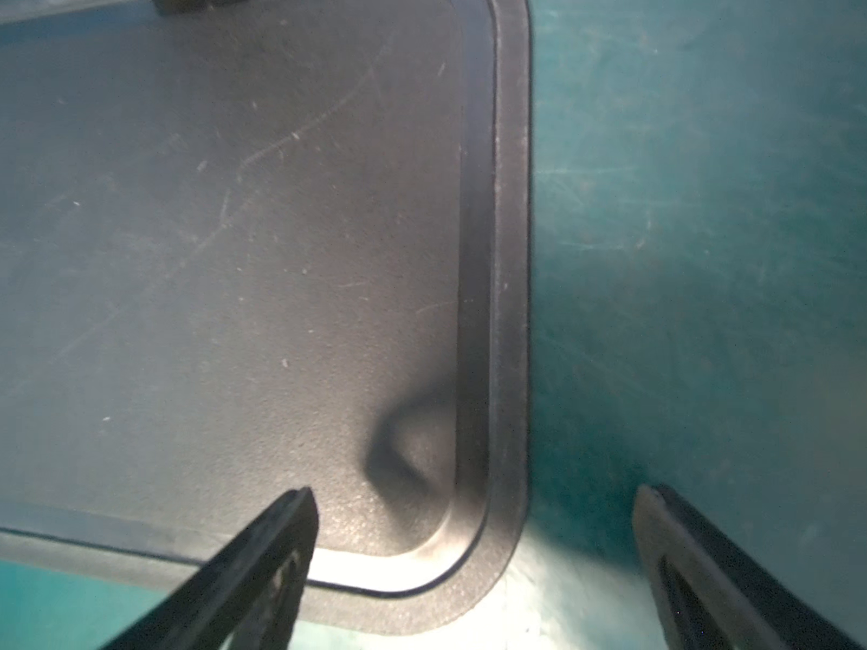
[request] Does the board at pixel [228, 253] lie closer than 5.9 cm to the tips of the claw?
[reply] No
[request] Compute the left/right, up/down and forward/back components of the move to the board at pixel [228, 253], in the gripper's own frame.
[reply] Left 8.7 cm, up 5.0 cm, forward 5.8 cm
